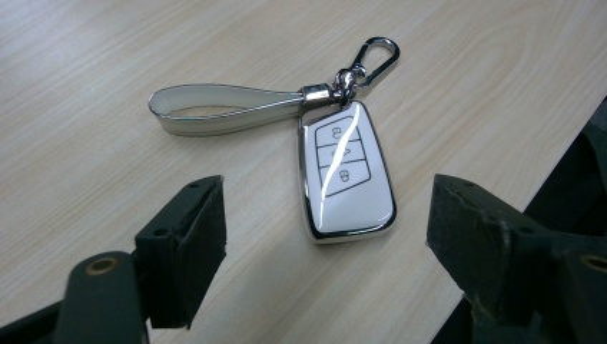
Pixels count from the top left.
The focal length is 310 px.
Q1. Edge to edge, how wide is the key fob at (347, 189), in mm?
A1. Roughly 37 millimetres

